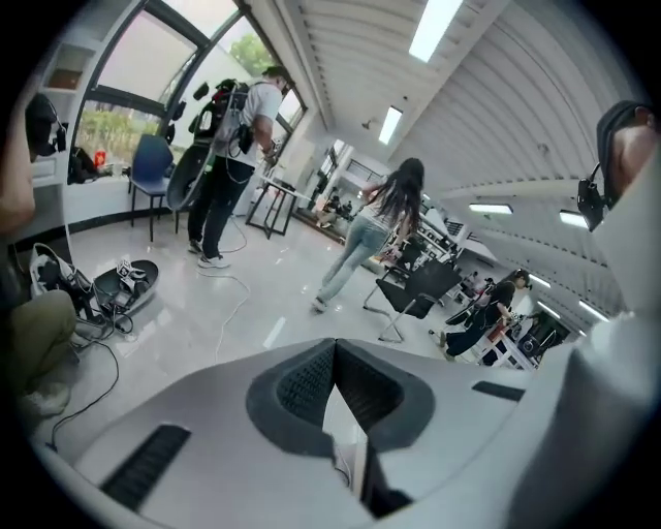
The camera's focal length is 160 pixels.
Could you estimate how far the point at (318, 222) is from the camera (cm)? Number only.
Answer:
434.9
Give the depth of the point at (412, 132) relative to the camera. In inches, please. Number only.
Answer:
88.5
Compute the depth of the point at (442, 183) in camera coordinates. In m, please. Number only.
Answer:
3.308
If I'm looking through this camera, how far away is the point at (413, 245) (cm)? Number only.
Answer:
396.4
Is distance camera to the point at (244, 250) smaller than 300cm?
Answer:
yes
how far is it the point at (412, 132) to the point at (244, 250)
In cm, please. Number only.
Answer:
345.8
